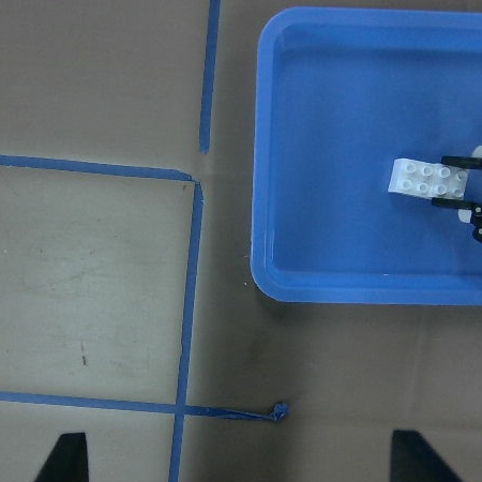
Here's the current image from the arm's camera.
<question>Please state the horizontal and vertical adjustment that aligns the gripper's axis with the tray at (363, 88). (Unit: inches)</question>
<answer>right by 5.4 and up by 7.2</answer>
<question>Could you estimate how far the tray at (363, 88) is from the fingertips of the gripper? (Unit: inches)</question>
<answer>16.0</answer>
